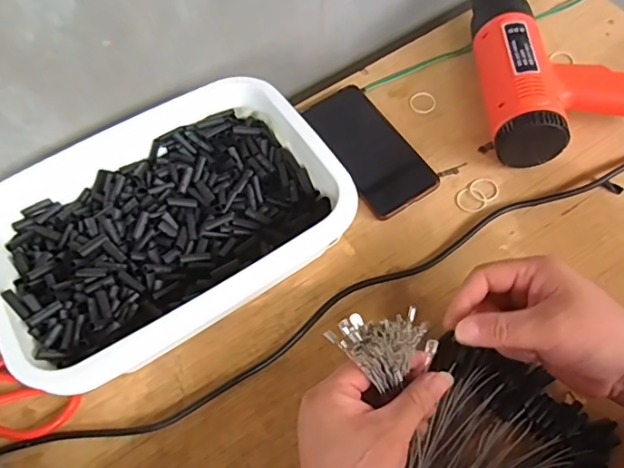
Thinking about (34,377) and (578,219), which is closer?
(34,377)

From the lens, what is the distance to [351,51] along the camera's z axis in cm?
69.0

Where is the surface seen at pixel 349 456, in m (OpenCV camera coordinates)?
(0.025, 0.140, 0.316)

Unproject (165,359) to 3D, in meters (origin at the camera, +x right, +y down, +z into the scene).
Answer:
(-0.129, 0.115, 0.486)

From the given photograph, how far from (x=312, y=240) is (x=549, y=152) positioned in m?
0.249

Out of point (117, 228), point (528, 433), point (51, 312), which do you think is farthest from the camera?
point (117, 228)

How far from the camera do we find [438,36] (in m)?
0.647

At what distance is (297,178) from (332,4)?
0.245 metres

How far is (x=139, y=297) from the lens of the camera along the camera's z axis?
45.0 cm

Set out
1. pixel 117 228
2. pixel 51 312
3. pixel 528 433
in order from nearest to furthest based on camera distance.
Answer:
pixel 528 433 < pixel 51 312 < pixel 117 228

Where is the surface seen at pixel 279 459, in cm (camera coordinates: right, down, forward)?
(-2.4, 18.5, 42.1)

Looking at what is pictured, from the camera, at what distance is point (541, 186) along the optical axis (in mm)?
507

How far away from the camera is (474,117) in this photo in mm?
561

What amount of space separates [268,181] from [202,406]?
0.688 feet

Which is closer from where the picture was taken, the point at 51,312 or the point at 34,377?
the point at 34,377

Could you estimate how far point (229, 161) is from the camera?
517 millimetres

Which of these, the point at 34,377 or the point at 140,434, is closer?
the point at 34,377

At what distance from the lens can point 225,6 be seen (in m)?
0.556

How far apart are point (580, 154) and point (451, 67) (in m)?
0.183

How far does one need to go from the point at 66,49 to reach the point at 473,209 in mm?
405

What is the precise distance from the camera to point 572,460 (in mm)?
360

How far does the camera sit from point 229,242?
18.87 inches

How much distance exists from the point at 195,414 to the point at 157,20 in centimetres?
36.7
